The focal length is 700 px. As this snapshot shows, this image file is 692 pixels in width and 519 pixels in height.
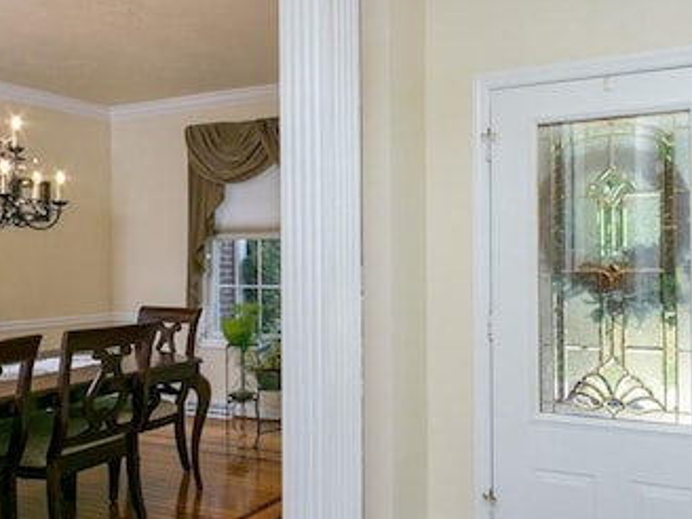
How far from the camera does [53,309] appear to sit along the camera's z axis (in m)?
6.05

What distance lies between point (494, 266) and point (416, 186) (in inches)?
19.3

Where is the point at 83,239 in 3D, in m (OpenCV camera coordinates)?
(-2.40, -0.18, 6.37)

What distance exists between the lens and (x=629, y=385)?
2.83 meters

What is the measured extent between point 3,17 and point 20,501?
9.23 ft

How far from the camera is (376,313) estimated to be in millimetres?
2822

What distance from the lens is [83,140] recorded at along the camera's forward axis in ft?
20.8

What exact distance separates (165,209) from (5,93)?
1.60 m

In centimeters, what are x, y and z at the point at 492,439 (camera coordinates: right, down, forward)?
(64, 79, 304)

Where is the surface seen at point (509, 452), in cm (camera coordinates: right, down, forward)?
(71, 84, 301)

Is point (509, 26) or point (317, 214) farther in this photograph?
point (509, 26)

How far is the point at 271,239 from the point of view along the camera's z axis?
6043mm

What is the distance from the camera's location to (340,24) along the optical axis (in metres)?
2.47

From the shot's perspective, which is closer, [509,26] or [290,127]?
[290,127]

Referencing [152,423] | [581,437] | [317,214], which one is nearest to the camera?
[317,214]

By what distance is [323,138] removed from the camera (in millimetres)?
2399

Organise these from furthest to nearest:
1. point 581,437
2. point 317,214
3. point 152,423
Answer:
point 152,423 → point 581,437 → point 317,214

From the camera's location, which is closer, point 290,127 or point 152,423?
point 290,127

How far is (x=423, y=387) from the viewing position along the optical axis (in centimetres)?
312

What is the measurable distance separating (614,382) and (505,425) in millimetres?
493

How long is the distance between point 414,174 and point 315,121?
0.74m

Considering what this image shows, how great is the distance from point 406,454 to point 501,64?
1722mm

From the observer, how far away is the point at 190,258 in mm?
6122
